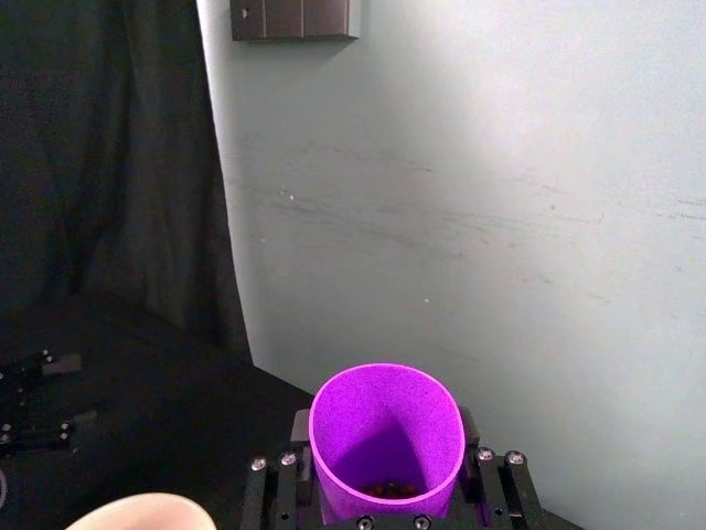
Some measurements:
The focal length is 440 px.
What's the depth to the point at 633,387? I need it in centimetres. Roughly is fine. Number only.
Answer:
65
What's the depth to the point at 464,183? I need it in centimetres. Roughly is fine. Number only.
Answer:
70
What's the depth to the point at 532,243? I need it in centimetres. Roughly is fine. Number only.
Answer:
67
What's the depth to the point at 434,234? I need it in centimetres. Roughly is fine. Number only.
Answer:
75
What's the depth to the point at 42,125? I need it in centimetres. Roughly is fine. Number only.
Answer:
73
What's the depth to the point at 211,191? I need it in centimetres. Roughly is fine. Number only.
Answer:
90
